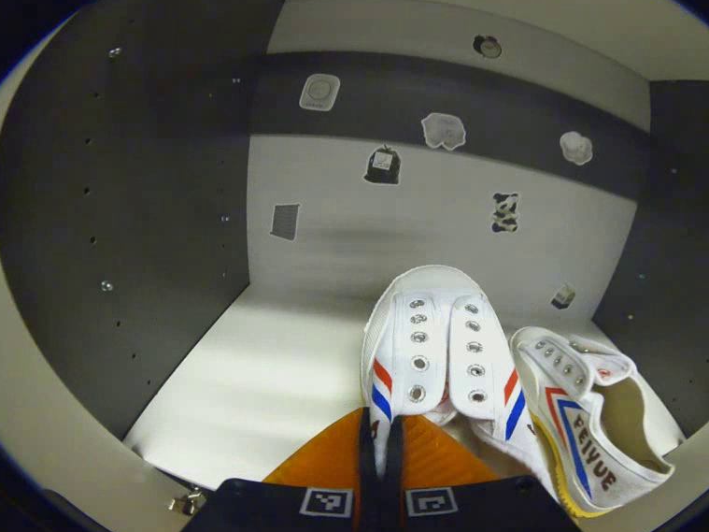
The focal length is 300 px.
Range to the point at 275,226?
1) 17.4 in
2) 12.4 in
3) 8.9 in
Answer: 2) 12.4 in
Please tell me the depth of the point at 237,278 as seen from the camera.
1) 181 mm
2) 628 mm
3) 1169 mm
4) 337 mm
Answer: 4) 337 mm
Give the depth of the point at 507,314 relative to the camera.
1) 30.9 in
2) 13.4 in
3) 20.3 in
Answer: 2) 13.4 in
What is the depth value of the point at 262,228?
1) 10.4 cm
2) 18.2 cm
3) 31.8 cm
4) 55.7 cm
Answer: 3) 31.8 cm
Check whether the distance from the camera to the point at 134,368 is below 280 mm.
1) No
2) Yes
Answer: 2) Yes
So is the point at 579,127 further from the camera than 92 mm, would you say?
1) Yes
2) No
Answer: 1) Yes
